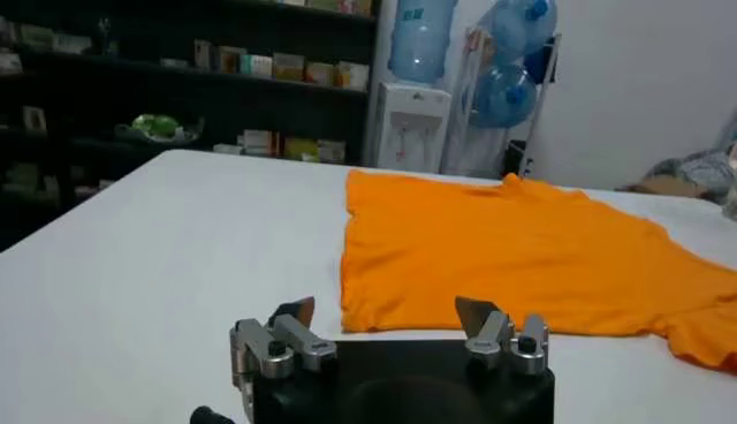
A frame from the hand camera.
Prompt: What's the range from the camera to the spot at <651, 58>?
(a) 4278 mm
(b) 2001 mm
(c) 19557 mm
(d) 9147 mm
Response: b

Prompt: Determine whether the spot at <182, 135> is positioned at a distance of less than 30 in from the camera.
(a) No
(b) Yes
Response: a

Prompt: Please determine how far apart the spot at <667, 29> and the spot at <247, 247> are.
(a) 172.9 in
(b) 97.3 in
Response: b

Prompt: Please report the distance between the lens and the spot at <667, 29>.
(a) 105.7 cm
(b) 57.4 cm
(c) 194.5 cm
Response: c

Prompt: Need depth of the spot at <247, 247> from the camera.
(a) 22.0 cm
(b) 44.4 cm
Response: b

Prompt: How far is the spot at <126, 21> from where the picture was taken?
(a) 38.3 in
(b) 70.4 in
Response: b

